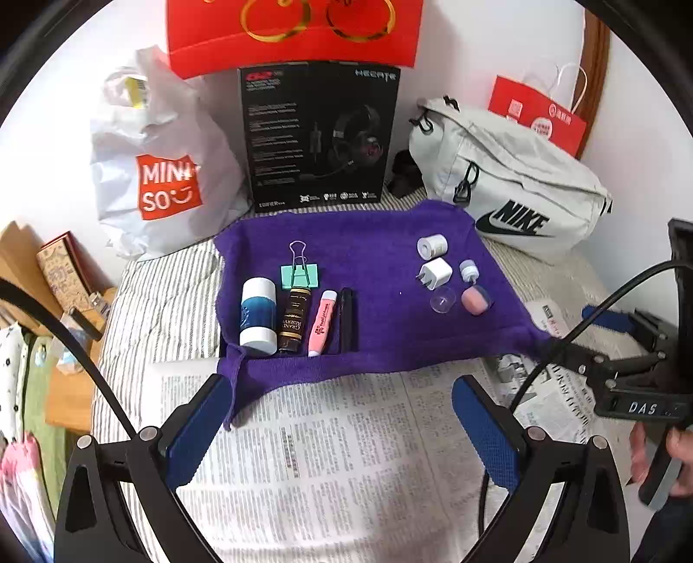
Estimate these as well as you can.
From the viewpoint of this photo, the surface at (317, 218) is 0.34m away.
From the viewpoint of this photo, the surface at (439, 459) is 0.20m away.
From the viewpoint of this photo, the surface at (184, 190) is 0.25m away.
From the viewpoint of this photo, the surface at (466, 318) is 0.29m away.
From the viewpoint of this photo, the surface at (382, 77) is 0.25m away.
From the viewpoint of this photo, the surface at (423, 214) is 0.36m away.
